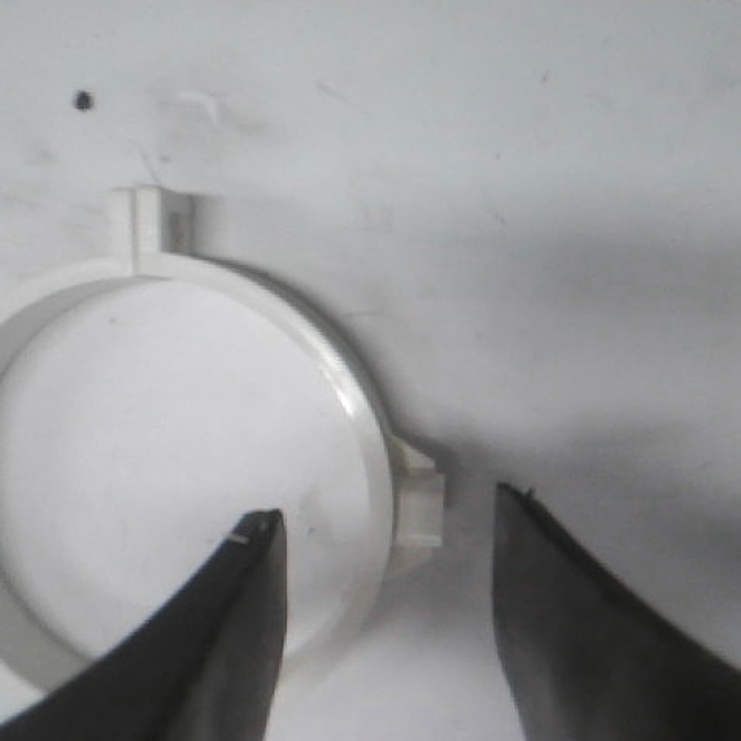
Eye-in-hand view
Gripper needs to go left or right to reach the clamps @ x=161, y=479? left
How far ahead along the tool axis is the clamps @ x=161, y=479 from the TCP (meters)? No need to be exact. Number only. 0.08
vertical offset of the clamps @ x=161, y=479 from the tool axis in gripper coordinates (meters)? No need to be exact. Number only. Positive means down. 0.03
